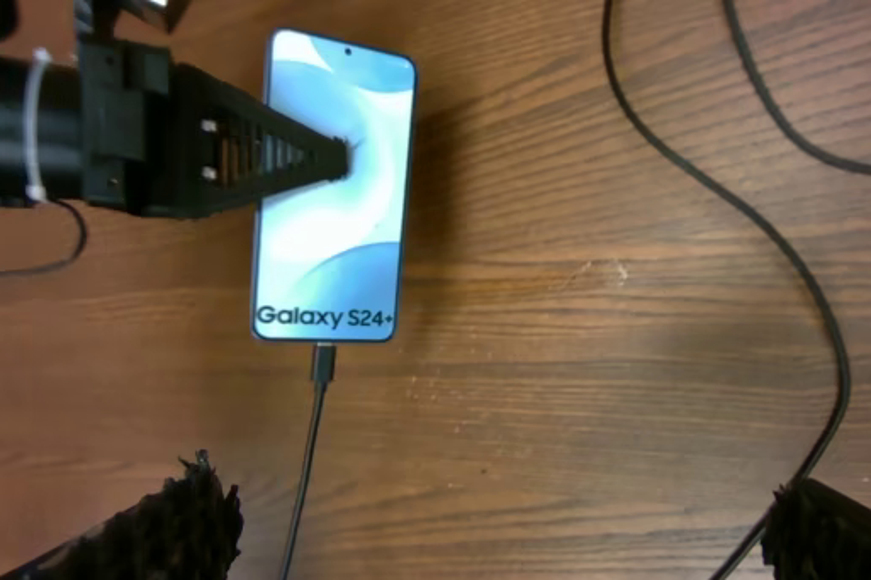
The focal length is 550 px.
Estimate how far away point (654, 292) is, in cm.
33.3
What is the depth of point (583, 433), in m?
0.36
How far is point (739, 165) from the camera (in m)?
0.31
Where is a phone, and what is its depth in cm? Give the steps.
Pixel: (338, 83)
Edges: (324, 341), (343, 43)
Apparent span = sqrt((343 - 324)**2 + (341 - 43)**2) = 299 px
Real span ~ 15.8 cm
Depth = focal length * real span / apparent span = 550 * 15.8 / 299 = 29.1 cm
